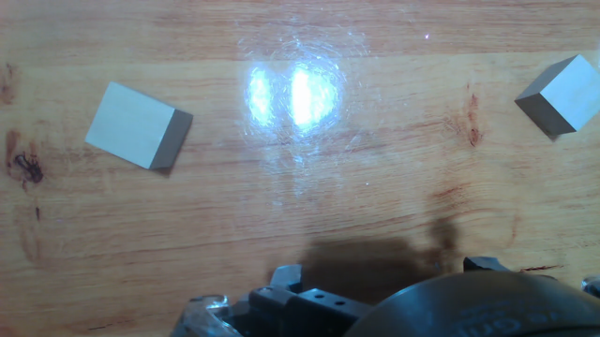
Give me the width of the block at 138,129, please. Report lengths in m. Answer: 0.080 m
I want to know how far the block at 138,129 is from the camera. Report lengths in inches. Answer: 14.4 in
